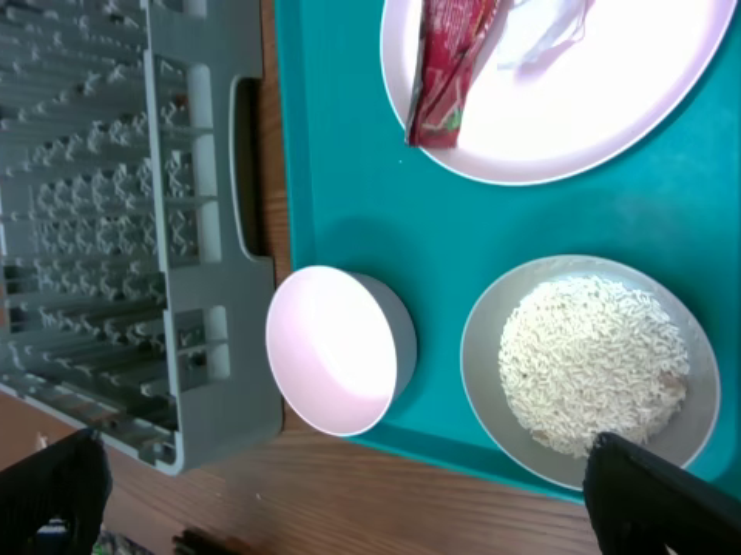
Would shoving the round plate at <559, 113> rightward bring it closer to the middle of the picture?
no

Suppose the image were accidentally flipped left-to-right. On which side of centre would the round plate at <559, 113> then be, left or right?
left

